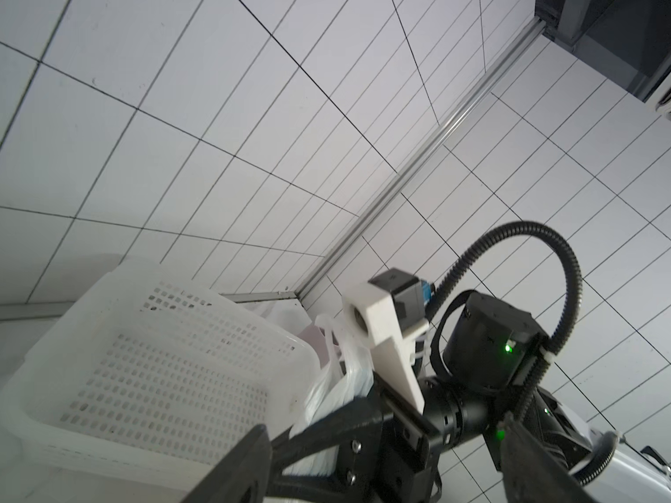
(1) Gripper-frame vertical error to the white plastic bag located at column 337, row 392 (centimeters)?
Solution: down by 6.7 cm
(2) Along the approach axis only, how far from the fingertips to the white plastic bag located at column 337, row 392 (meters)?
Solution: approximately 0.074 m
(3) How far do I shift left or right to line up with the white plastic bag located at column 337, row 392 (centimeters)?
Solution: left by 2.4 cm
